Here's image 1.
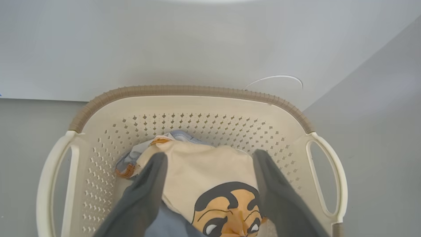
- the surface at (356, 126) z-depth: 0.494 m.
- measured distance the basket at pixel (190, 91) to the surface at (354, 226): 0.385 m.
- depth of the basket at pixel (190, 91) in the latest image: 0.266 m.
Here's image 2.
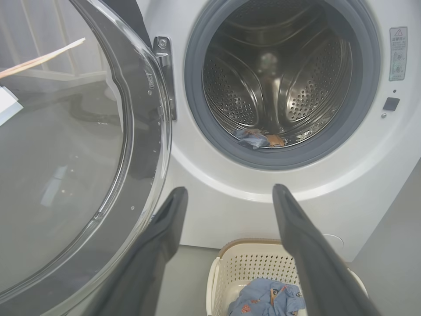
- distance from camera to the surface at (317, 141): 0.393 m.
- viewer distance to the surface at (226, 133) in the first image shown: 0.343 m.
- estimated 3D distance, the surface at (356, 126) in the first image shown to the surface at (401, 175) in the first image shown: 0.144 m.
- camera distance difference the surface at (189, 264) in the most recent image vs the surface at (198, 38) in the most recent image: 0.249 m.
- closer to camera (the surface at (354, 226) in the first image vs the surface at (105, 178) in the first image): The surface at (105, 178) in the first image.
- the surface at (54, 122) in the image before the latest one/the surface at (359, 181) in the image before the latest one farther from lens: The surface at (359, 181) in the image before the latest one.
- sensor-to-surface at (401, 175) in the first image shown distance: 0.467 m.
